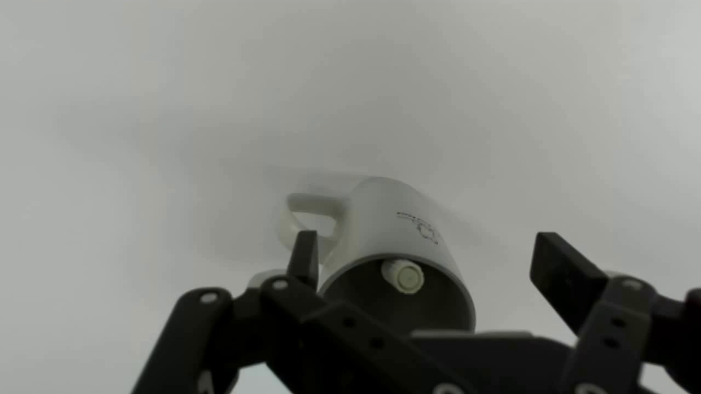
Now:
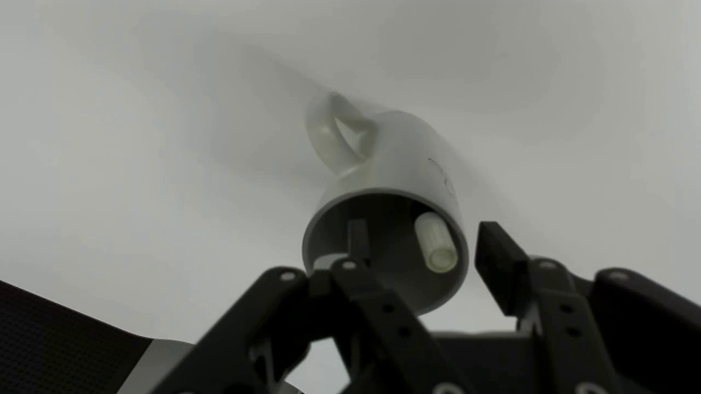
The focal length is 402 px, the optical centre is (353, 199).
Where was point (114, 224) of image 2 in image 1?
[108, 352]
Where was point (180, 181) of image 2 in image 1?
[171, 297]
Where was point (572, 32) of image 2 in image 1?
[502, 102]
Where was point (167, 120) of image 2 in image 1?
[151, 241]
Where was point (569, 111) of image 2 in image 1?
[519, 168]
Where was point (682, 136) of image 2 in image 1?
[624, 171]
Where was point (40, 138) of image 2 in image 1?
[27, 281]
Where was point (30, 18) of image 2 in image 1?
[13, 173]
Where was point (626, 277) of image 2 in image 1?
on the gripper
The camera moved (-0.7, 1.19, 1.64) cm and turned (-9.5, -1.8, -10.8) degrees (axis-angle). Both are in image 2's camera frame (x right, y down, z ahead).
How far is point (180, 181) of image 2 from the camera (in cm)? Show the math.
Same point in image 1: (171, 297)
Lens distortion: small
With the camera's turn undone = (171, 297) rotated by (9.5, 1.8, 10.8) degrees = (181, 195)
Disparity in y = 195 − 181 = 14 px
Pixels from centre = 195 − 199 = -4 px
Depth = (focal length × move down − pixels from centre × move ahead) ÷ disparity = (402 × 1.19 − (-4) × 1.64) ÷ 14 = (478.38 − (-6.56)) ÷ 14 = 484.94 ÷ 14 = 34.6 cm
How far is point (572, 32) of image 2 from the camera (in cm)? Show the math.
Same point in image 1: (502, 102)
Lens distortion: small
With the camera's turn undone = (502, 102) rotated by (9.5, 1.8, 10.8) degrees = (548, 60)
Disparity in y = 60 − 32 = 28 px
Pixels from centre = 60 − 199 = -139 px
Depth = (focal length × move down − pixels from centre × move ahead) ÷ disparity = (402 × 1.19 − (-139) × 1.64) ÷ 28 = (478.38 − (-227.96)) ÷ 28 = 706.34 ÷ 28 = 25.2 cm
